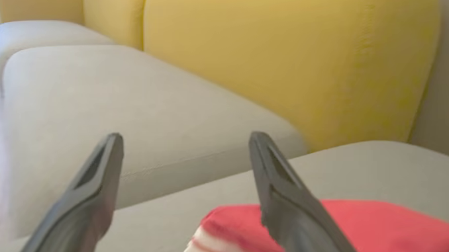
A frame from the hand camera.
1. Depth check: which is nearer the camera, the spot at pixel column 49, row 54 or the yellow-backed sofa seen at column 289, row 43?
The yellow-backed sofa seen at column 289, row 43.
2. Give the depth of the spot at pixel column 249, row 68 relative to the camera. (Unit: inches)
35.6 in.
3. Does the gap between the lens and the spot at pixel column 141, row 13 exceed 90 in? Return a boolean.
False
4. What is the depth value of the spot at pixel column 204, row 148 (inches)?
22.7 in.
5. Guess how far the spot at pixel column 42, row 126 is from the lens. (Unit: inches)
22.5 in.
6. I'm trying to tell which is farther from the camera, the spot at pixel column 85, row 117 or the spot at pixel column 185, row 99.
The spot at pixel column 185, row 99.
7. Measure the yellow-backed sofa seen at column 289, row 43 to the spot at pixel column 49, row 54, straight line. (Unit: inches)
33.5 in.
